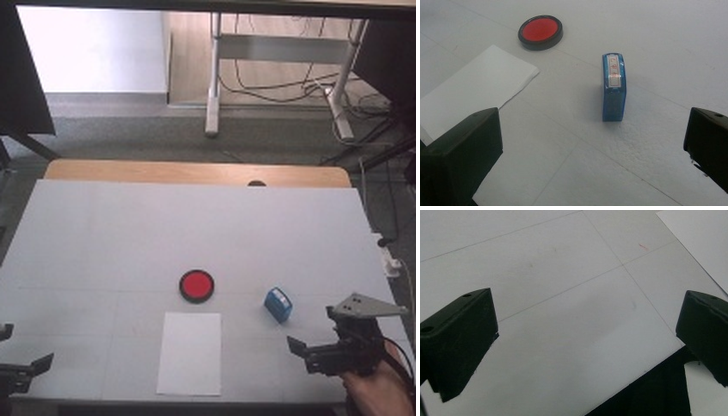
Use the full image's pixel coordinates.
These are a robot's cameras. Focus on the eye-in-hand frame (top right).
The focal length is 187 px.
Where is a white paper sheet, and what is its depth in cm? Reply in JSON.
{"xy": [476, 91], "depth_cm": 24.9}
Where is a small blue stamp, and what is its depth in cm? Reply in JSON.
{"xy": [613, 86], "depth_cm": 15.9}
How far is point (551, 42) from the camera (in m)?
0.269
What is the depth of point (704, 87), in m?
0.210
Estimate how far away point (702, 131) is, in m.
0.081
